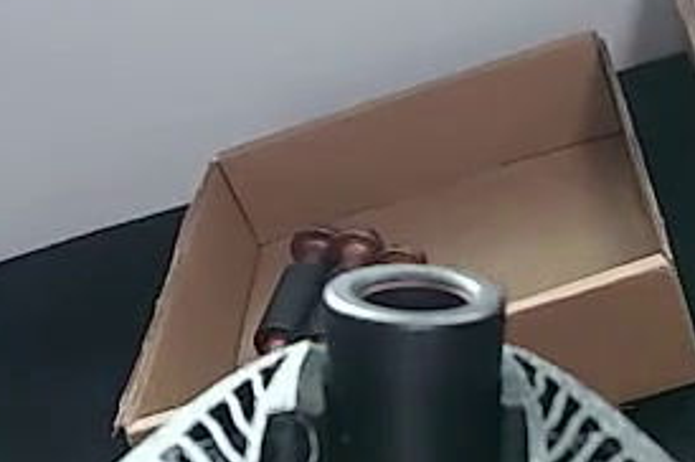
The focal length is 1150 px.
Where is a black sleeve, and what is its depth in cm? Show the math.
Pixel: (404, 445)
Edges: (325, 452), (500, 456)
Span in pixels = √((500 − 325)² + (456 − 452)²) = 175 px
Physical span ≈ 1.8 cm
Depth = focal length × physical span / span in pixels = 1150 × 1.8 / 175 = 11.8 cm
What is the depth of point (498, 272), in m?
0.380
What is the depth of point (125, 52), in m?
0.480
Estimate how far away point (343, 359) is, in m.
0.117
